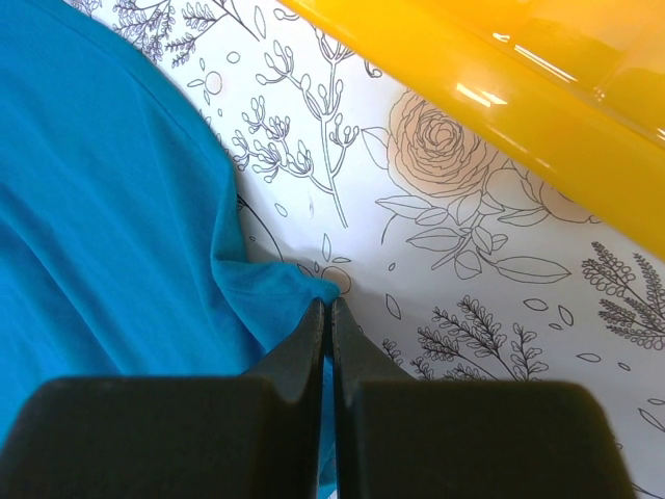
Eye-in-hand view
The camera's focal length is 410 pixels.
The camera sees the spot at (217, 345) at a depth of 18.7 cm.
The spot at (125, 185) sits 19.8 cm from the camera.
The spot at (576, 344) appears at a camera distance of 12.3 cm.
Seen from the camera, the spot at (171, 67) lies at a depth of 17.3 cm.
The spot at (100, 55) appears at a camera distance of 18.6 cm.
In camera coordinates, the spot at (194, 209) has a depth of 17.7 cm.
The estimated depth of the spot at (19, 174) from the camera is 23.1 cm.
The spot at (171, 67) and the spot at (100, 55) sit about 4.2 cm from each other.
